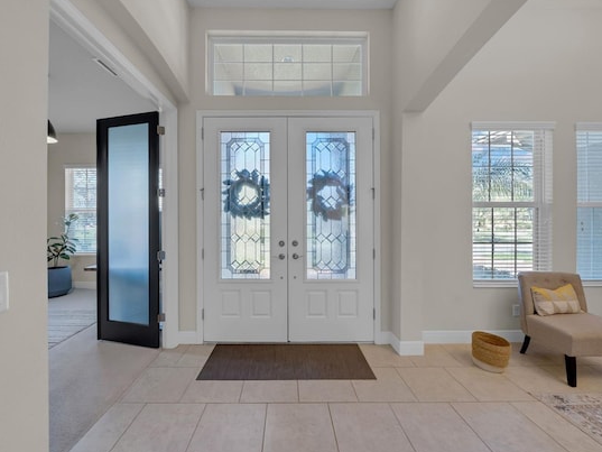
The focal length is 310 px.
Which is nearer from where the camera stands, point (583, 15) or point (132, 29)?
point (132, 29)

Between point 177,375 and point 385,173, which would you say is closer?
point 177,375

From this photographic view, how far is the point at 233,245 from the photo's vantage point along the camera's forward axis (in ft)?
10.8

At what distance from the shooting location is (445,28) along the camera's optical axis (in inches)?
88.3

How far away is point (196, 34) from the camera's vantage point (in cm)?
325

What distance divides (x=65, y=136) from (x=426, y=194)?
6641 mm

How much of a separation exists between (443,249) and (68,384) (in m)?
3.70

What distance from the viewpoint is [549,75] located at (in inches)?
138

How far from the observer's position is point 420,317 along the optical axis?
3160mm

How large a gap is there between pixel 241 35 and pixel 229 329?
312 centimetres

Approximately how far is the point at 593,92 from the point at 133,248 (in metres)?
5.19

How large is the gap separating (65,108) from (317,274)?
4706 millimetres

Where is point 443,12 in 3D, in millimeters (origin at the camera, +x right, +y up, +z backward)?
(990, 1492, -2285)

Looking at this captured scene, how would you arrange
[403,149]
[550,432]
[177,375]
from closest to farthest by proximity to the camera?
1. [550,432]
2. [177,375]
3. [403,149]

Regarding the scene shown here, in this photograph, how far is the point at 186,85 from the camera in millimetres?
3134

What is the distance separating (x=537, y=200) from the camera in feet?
11.6

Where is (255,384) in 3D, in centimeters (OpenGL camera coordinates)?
(-38, -128, -250)

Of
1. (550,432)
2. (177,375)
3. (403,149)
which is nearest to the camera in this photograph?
(550,432)

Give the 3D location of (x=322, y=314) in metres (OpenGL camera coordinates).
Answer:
(0.22, -0.94, -3.33)

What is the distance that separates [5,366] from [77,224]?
20.2 feet

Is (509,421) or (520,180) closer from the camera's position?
(509,421)

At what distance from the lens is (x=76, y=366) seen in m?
2.73

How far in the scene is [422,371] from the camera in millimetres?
2792
